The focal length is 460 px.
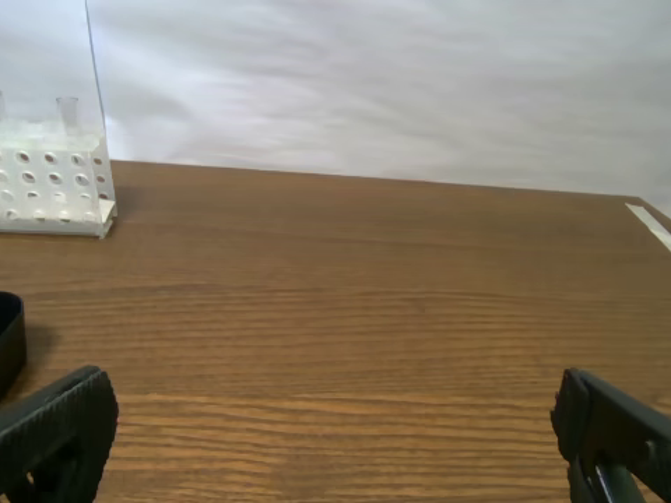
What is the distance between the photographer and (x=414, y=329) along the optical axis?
0.384 metres

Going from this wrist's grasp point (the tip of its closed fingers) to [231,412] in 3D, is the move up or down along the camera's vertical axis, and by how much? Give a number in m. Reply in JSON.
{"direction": "down", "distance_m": 0.072}

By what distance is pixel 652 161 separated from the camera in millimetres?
678

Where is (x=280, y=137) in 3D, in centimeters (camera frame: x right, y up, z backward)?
(-7.3, 15.0, -60.3)

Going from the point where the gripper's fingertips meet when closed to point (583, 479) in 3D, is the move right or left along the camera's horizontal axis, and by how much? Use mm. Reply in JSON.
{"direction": "right", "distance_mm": 48}

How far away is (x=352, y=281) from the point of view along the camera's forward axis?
43.2 centimetres

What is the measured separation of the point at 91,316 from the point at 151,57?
33.3 cm

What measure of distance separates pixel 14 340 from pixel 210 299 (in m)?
0.141

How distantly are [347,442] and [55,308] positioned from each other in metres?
0.248

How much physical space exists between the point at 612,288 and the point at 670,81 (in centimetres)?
33.7

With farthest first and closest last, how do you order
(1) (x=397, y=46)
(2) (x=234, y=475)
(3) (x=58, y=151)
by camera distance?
(1) (x=397, y=46)
(3) (x=58, y=151)
(2) (x=234, y=475)

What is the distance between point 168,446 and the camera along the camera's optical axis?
0.267m

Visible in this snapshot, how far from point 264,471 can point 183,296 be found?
174mm

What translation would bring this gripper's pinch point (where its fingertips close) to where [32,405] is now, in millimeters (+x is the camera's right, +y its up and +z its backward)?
(-52, 5, 21)

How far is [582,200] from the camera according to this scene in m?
0.671

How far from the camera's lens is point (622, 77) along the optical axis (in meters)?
0.602

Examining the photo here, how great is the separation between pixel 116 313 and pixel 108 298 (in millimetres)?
21

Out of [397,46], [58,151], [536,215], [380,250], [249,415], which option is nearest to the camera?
[249,415]

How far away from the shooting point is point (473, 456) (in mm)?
286

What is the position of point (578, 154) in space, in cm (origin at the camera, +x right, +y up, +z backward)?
(35.0, 14.0, -66.0)

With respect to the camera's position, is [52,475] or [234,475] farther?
[234,475]

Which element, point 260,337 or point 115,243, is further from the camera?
point 115,243

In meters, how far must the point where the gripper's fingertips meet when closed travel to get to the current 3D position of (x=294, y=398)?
0.221

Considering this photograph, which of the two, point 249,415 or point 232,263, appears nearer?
point 249,415

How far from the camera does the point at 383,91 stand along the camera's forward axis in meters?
0.582

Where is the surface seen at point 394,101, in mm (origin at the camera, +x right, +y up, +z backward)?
(76, 193, -590)

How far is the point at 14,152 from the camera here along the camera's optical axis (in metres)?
0.392
